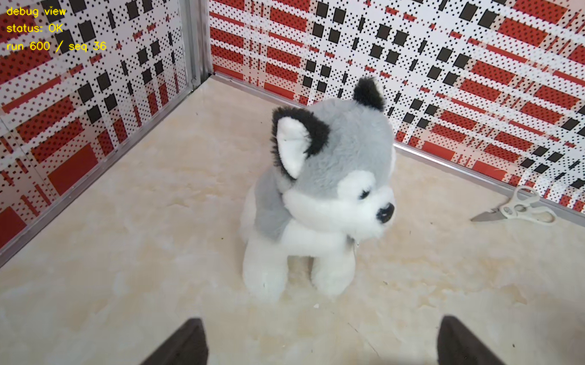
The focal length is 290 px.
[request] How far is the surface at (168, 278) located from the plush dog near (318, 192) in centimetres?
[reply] That's roughly 22.5 centimeters.
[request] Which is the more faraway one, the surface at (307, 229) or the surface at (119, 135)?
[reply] The surface at (119, 135) is the more distant one.
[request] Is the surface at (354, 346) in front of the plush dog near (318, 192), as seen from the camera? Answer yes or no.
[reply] no
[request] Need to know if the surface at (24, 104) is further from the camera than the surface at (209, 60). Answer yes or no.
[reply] no
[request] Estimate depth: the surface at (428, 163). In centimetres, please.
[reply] That's 56.0 centimeters.
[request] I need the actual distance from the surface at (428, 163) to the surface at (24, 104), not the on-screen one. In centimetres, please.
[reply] Around 61.3 centimeters.
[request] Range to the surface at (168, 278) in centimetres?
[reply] Its depth is about 34.7 centimeters.
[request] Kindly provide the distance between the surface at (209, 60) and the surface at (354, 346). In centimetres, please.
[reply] It comes to 54.9 centimeters.
